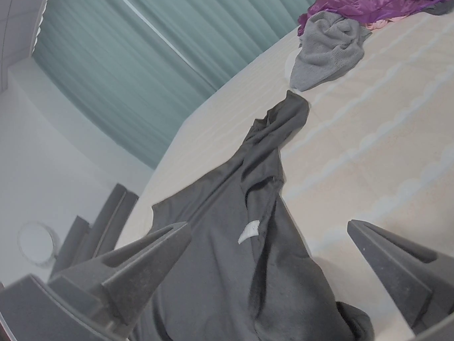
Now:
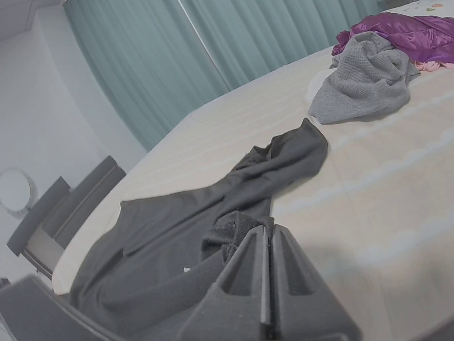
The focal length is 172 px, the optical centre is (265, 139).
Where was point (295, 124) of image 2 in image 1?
[281, 97]
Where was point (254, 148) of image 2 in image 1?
[256, 120]
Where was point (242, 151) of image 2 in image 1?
[246, 128]
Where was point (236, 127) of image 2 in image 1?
[235, 116]
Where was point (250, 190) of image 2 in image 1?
[261, 147]
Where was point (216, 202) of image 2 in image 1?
[238, 167]
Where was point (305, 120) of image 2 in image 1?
[288, 91]
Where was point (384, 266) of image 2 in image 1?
[359, 157]
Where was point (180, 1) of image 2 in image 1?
[147, 20]
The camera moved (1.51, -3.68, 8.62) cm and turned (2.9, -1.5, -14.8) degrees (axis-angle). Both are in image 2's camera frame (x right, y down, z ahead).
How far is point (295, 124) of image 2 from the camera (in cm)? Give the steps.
Same point in image 1: (281, 97)
Lens distortion: small
With the camera's turn undone = (281, 97) rotated by (-2.9, 1.5, 14.8) degrees = (294, 112)
Shift in y = 112 - 124 = -12 px
Pixels from centre = 112 - 139 = -27 px
Depth = (focal length * move down - pixels from centre * move ahead) / shift = (172 * (-3.68) - (-27) * 8.62) / (-12) = (-632.96 - (-232.74)) / (-12) = -400.22 / (-12) = 33.4 cm
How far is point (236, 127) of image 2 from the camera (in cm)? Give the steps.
Same point in image 1: (235, 116)
Lens distortion: small
With the camera's turn undone = (235, 116) rotated by (-2.9, 1.5, 14.8) degrees = (245, 119)
Shift in x = 245 - 236 = 9 px, too small to triangulate
Depth ≈ 48.7 cm
